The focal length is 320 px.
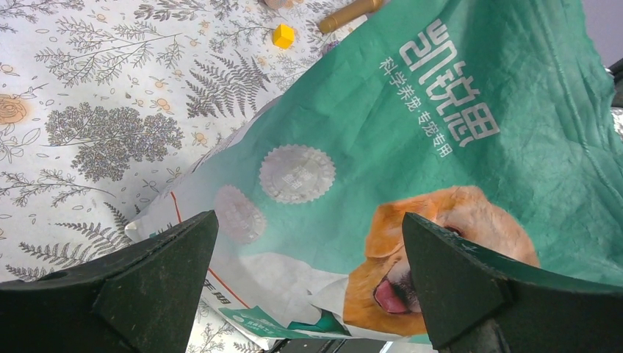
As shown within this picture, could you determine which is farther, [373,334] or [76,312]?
[373,334]

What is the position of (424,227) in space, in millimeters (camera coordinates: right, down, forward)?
(44, 19, 123)

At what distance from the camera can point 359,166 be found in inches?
6.27

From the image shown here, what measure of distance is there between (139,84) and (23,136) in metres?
0.127

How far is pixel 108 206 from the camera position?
32.4cm

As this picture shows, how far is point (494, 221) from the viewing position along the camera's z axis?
16.4 cm

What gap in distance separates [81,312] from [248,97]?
1.436ft

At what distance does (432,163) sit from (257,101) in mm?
369

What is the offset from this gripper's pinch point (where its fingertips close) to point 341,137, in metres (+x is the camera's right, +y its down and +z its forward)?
(0.016, -0.039, 0.002)

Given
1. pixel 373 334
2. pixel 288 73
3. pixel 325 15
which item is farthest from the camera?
pixel 325 15

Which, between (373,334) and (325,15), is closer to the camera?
(373,334)

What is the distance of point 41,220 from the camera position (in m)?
0.289

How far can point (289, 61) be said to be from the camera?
54.5 centimetres

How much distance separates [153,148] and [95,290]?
0.337m

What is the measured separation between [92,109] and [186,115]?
0.333 feet

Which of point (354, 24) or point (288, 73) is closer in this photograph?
point (288, 73)

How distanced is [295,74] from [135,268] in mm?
507

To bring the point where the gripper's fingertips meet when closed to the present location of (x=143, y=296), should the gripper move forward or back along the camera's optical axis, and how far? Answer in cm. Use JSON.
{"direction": "back", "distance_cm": 6.4}

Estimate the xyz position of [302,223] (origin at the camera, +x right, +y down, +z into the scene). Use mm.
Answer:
(-6, 25, 186)

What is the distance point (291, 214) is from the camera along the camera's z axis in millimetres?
185

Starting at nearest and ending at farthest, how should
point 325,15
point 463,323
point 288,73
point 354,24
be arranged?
point 463,323, point 288,73, point 325,15, point 354,24

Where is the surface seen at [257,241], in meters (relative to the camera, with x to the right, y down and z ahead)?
(-0.036, 0.040, 0.203)

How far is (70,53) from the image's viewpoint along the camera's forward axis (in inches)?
13.44

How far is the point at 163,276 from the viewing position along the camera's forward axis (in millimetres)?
97

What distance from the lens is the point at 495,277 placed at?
0.247ft

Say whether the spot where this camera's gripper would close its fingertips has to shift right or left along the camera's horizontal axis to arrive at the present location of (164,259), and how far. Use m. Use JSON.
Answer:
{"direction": "left", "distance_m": 0.044}

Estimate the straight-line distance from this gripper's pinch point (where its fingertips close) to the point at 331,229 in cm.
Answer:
3.7
